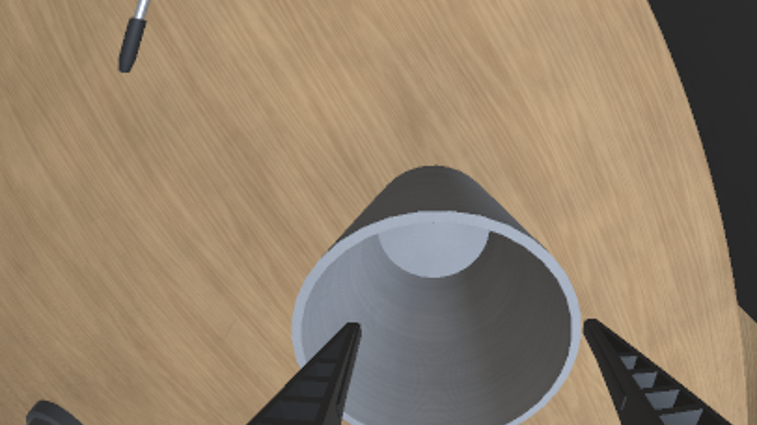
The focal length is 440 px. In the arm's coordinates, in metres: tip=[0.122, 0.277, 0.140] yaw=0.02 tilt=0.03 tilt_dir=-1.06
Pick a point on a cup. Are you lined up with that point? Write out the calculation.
Cup: at (440, 314)
Where the gripper would land: (453, 200)
Offset right in the image ≈ -0.007 m
Offset up in the image ≈ -0.047 m
Image right, in the arm's axes = (cos(yaw), sin(yaw)) = (cos(0.02), sin(0.02)) = (1.000, 0.020)
Image up, in the arm's axes = (-sin(yaw), cos(yaw)) = (-0.020, 1.000)
Move = offset right * image right + offset up * image up = -0.007 * (1.000, 0.020) + (-0.047) * (-0.020, 1.000) = (-0.006, -0.047) m
Target = tip + move = (0.122, 0.277) + (-0.006, -0.047) = (0.116, 0.230) m
Distance to move = sqrt((-0.006)^2 + (-0.047)^2) = 0.047 m
Lined up (within 0.02 m)? 0.047 >= 0.02, so no
